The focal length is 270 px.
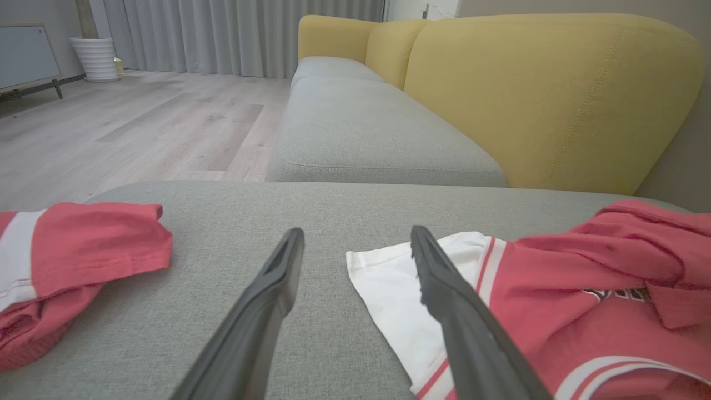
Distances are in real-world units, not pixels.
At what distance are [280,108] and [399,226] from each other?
216.8cm

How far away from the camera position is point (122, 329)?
0.188 metres

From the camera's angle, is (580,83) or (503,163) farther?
(503,163)

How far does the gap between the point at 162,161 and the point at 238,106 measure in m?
1.047

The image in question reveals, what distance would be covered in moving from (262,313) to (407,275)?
0.189 metres

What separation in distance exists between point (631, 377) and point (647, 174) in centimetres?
74.5

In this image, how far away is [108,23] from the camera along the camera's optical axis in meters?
2.777

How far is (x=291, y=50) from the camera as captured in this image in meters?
3.222

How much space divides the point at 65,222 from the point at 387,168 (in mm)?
487

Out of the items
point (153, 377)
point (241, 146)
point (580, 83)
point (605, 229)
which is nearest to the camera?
point (153, 377)

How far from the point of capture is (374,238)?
0.963 feet

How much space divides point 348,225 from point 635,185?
0.766m

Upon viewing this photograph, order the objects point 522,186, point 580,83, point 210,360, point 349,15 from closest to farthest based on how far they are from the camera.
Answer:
point 210,360 < point 580,83 < point 522,186 < point 349,15

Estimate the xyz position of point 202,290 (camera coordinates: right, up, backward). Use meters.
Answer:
(-0.126, -0.064, -0.220)

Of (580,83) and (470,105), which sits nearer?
(580,83)

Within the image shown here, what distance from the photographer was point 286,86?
290.9 centimetres

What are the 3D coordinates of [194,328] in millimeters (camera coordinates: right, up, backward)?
(-118, -84, -194)

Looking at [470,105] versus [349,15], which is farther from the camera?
[349,15]

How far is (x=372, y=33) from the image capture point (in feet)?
7.504

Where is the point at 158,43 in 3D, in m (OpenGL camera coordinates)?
(-2.247, 1.928, -2.971)

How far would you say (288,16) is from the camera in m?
3.035

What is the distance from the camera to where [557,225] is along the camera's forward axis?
350 millimetres

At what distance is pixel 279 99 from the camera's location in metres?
2.414
